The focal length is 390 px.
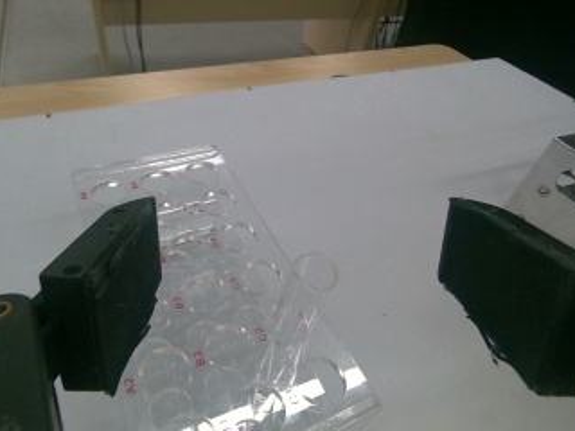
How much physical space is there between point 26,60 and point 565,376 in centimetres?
222.5

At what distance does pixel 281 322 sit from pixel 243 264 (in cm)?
3.2

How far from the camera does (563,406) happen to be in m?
0.221

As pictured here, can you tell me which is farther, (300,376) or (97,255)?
(300,376)

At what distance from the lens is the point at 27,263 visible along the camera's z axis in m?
0.229

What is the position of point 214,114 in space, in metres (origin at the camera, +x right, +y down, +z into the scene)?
(-0.071, -0.099, 0.376)

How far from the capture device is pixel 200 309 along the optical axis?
0.151m

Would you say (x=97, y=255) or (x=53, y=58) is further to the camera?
(x=53, y=58)

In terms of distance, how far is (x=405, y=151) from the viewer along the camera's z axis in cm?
37.6

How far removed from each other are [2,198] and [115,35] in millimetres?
1365

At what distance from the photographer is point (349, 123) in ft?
1.308

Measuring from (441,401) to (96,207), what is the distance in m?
0.203

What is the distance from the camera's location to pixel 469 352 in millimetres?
235

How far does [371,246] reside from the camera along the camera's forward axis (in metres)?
0.283

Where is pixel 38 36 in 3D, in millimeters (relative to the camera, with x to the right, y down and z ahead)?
(-1296, -932, 1930)

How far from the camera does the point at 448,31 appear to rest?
4.153 ft

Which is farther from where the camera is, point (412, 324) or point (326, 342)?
point (412, 324)

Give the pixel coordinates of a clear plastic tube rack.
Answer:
[203,297]
